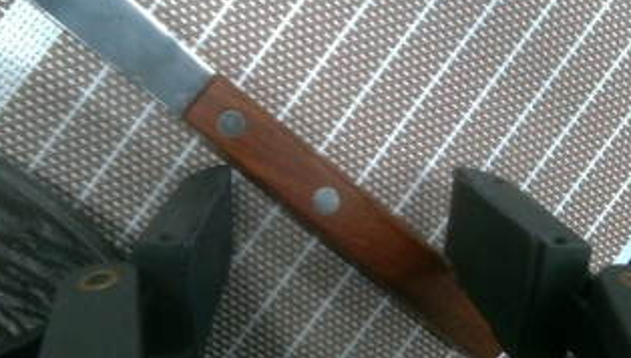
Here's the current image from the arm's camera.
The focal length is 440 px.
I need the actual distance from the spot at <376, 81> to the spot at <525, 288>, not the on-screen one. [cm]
Approximately 6.1 centimeters.

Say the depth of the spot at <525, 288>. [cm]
Approximately 7.0 centimeters.

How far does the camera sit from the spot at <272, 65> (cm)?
Approximately 10.5 centimeters.

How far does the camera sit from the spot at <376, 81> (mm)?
Approximately 111 millimeters.

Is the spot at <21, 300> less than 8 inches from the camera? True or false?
True.

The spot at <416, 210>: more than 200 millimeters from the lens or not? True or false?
False.

